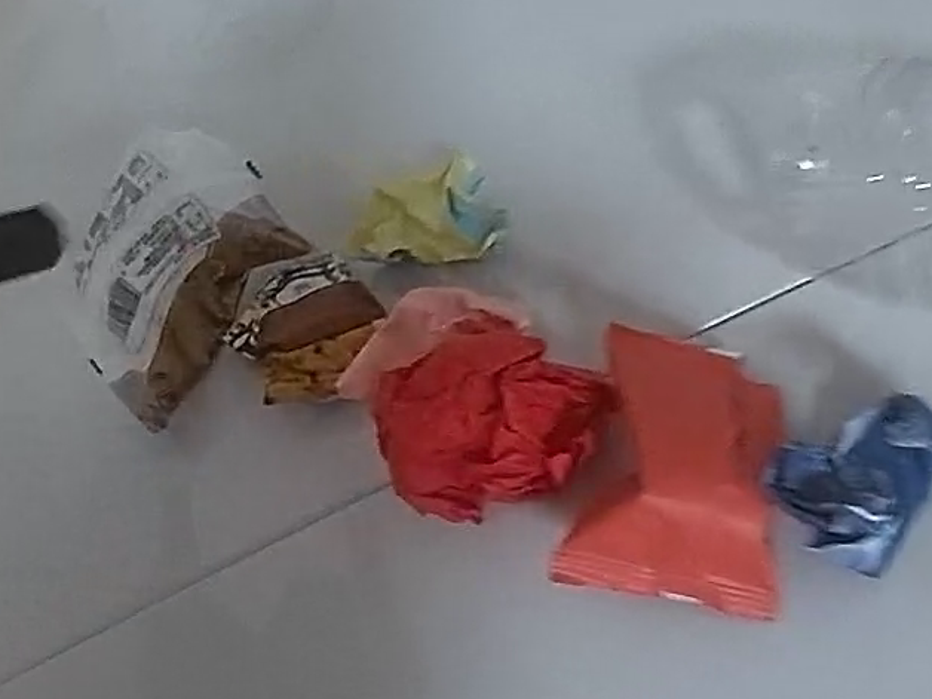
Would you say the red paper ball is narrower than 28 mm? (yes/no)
no
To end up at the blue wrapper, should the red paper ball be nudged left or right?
right
